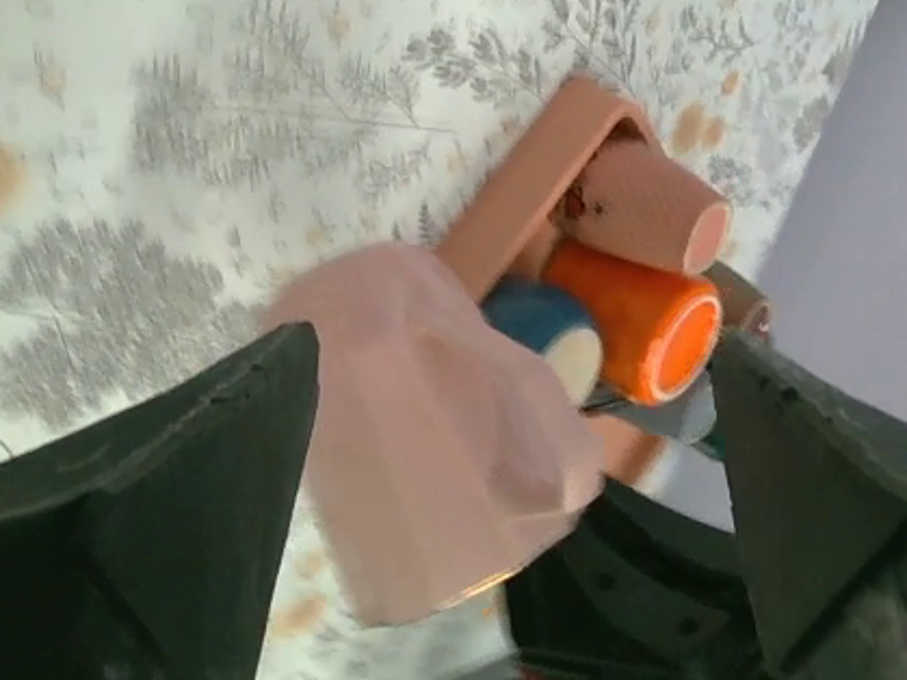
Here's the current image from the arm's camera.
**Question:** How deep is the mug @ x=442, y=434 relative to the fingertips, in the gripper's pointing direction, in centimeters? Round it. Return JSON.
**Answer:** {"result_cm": 3}

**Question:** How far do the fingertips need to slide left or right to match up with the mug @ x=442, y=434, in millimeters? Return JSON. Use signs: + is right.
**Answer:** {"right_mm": -21}

